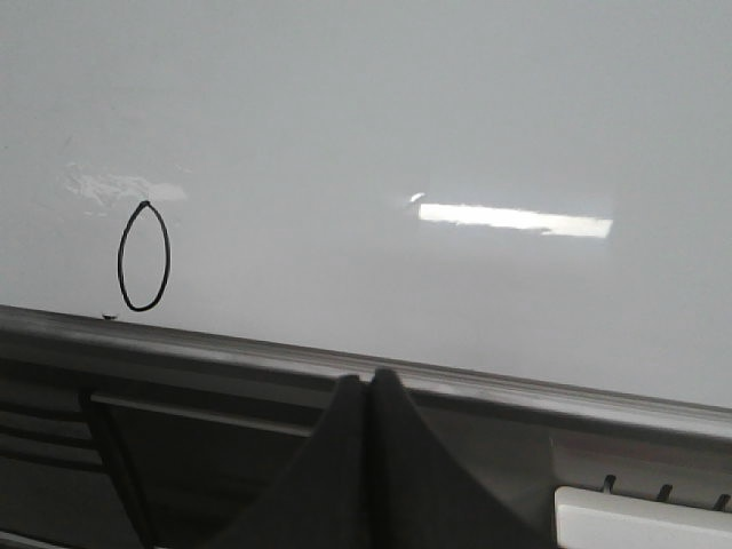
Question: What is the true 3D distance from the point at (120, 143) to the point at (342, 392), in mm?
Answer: 357

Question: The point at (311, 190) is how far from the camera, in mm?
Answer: 368

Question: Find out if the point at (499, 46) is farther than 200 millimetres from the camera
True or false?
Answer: True.

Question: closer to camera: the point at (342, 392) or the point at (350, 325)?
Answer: point at (342, 392)

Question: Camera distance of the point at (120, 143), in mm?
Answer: 397

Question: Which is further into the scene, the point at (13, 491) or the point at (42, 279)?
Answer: point at (13, 491)

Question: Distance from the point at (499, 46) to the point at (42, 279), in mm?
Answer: 356

